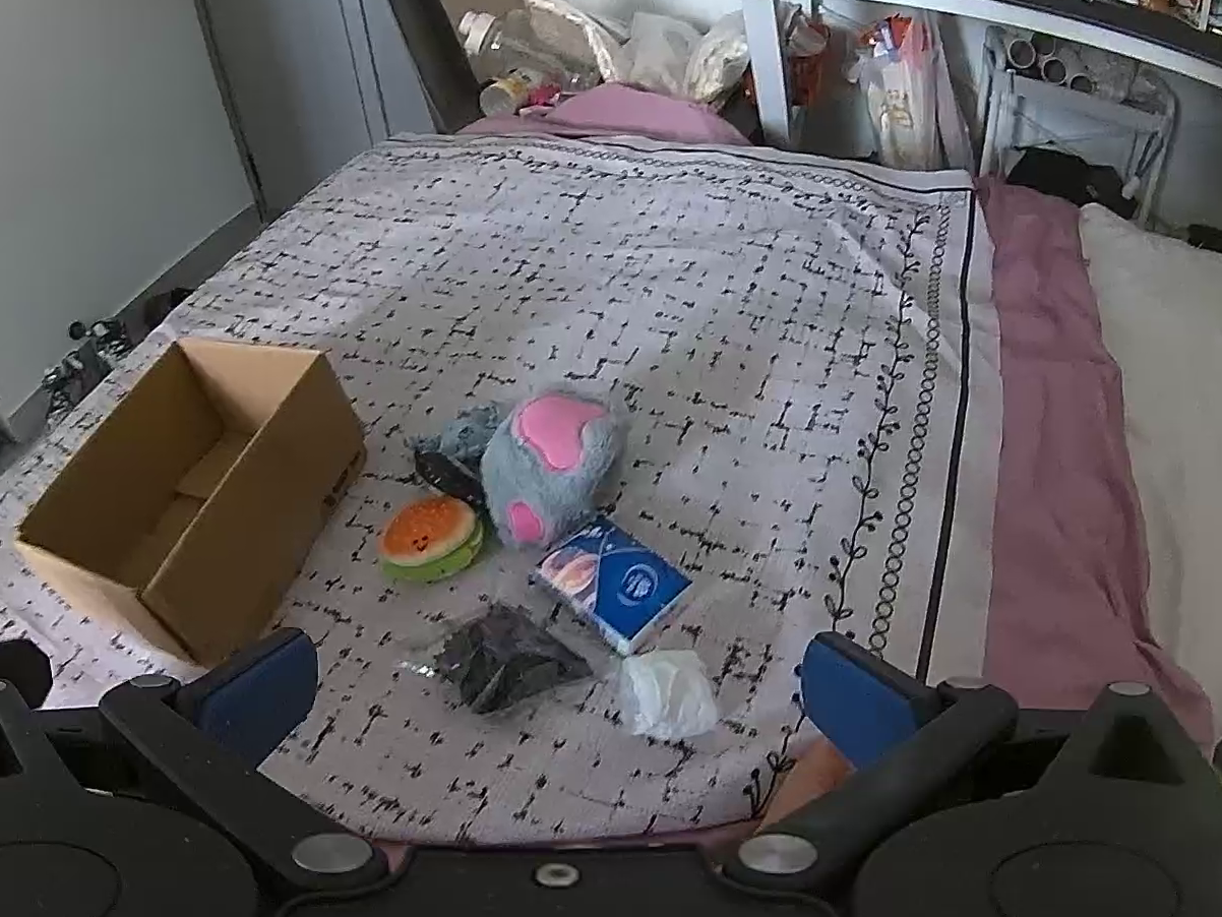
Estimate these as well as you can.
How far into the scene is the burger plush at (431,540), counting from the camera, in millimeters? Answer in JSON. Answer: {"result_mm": 422}
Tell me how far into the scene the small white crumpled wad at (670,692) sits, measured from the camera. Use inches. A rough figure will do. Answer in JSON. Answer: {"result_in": 13}
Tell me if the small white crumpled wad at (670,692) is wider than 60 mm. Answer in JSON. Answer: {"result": false}
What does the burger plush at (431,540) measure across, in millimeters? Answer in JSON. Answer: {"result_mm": 64}
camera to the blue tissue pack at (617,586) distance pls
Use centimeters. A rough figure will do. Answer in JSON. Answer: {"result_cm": 40}
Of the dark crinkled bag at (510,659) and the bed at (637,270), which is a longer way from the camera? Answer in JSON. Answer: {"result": "bed"}
